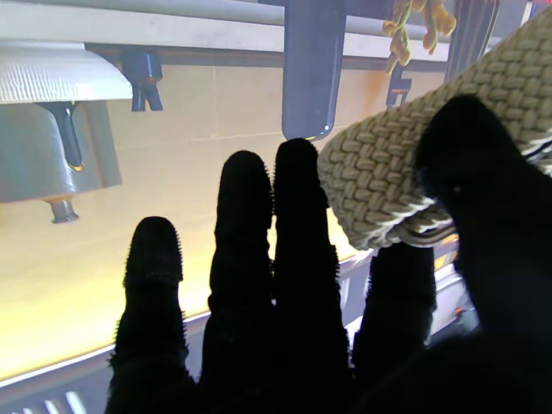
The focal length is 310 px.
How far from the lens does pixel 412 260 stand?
0.376ft

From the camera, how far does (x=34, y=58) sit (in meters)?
0.269

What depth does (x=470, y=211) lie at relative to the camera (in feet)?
0.206

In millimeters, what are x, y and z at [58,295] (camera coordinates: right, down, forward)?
(-246, 100, 366)

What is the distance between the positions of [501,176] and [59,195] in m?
0.368

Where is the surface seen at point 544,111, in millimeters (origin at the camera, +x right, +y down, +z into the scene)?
(77, -27, 85)

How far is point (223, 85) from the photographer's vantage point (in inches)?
13.77

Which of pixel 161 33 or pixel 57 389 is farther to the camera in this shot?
pixel 57 389

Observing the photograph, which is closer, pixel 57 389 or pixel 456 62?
pixel 57 389

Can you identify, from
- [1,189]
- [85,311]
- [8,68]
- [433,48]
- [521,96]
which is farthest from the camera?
[433,48]

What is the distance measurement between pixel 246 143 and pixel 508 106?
1.072 ft

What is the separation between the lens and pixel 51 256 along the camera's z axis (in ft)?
1.127

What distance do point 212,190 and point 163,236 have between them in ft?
0.899

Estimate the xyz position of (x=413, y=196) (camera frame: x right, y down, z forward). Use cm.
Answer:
(3.9, -0.3, 8.7)

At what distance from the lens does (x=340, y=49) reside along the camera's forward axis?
401mm

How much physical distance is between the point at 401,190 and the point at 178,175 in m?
0.320

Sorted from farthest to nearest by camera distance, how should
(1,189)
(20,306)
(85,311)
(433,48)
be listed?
(433,48) → (85,311) → (20,306) → (1,189)

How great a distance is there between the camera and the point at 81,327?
398mm

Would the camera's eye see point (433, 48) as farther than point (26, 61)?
Yes

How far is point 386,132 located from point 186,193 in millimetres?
323

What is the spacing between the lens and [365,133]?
9.6 cm

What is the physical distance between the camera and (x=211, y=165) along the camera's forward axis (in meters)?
0.384
